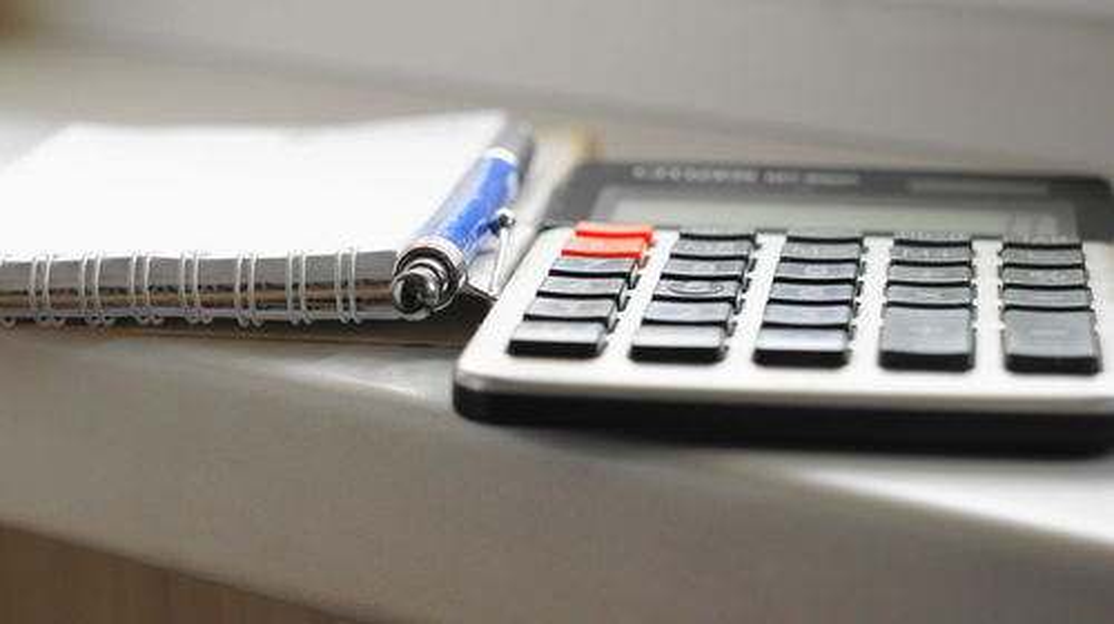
Between the calculator display screen at (x=847, y=215) and the black calculator button at (x=558, y=339), what's the distance, in centimetres? Roughly is fine. 10 cm.
Let me know the depth of the blue pen at (x=462, y=226). Report lengths in centimetres. Roughly is fine. 47 cm.
Please report the distance between the lens and the pen clip. Report lengths in centimetres. Roughly is fine. 49 cm.
How far is the calculator keypad at (x=814, y=299) located from the blue pen at (x=462, y=226), in centimetres? Roughly is fine. 7 cm.
Please report how much more distance separates the camera from point (x=422, y=30) than from the black calculator button at (x=558, y=339). Report lengths in centimetres. Roughly is fine. 20 cm.
